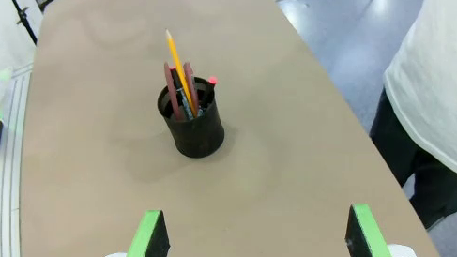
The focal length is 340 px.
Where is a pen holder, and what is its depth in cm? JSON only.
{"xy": [198, 138], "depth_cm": 48.5}
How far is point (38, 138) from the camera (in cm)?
57.5
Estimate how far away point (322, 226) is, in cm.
44.8
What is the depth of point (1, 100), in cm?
82.0
